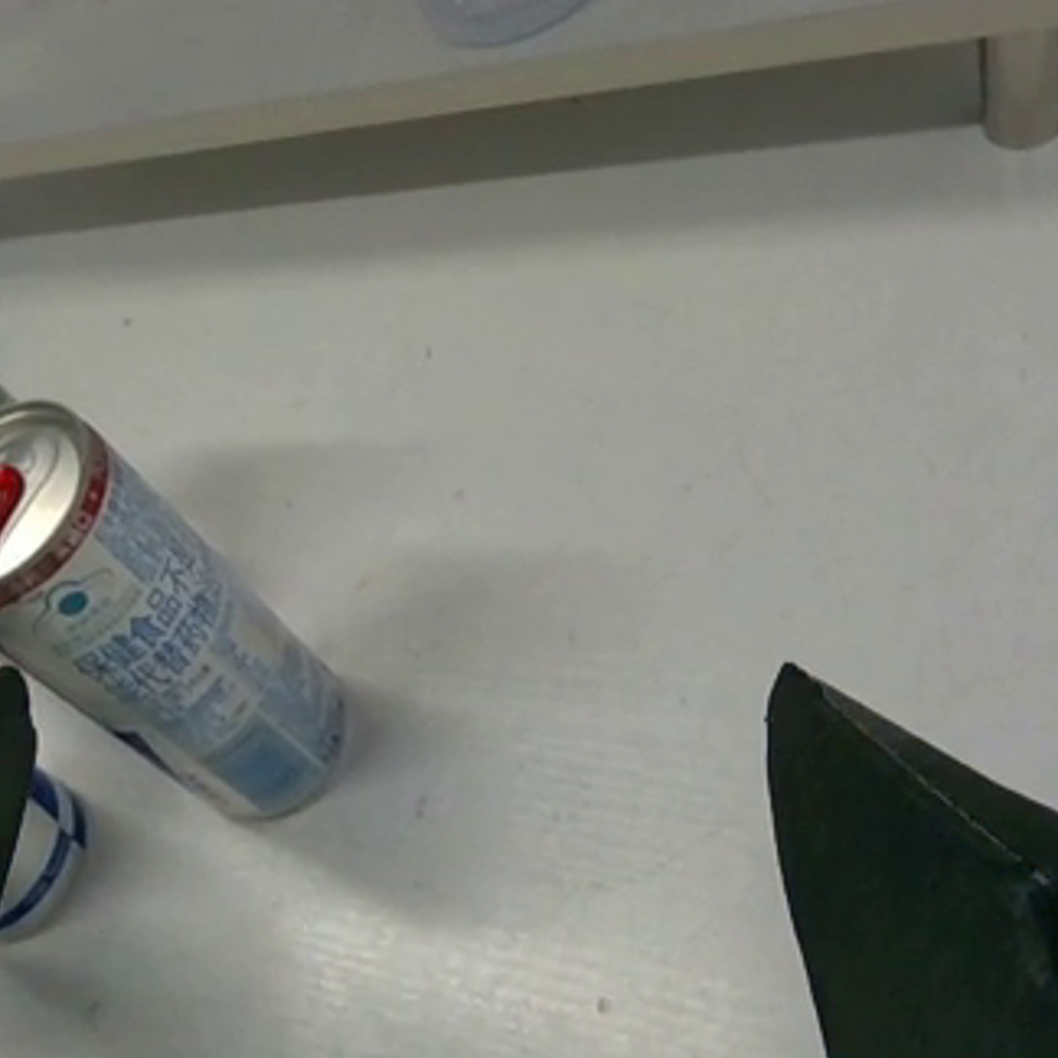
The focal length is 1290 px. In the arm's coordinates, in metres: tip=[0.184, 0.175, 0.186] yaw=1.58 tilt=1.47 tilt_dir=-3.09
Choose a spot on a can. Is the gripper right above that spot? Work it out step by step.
Can: pixel (31, 530)
Going straight down, the gripper lands at: (730, 1046)
Error right in the image ≈ -0.110 m
Error up in the image ≈ 0.085 m
Image right, in the arm's axes = (cos(yaw), sin(yaw)) = (cos(1.58), sin(1.58)) = (-0.009, 1.000)
Image up, in the arm's axes = (-sin(yaw), cos(yaw)) = (-1.000, -0.009)
Move = error right × image right + error up × image up = -0.110 × (-0.009, 1.000) + 0.085 × (-1.000, -0.009) = (-0.084, -0.111) m
Goal = tip + move = (0.184, 0.175) + (-0.084, -0.111) = (0.100, 0.064) m
Length of the move = √((-0.084)² + (-0.111)²) = 0.139 m
Lined up (within 0.02 m)? 0.139 ≥ 0.02, so no
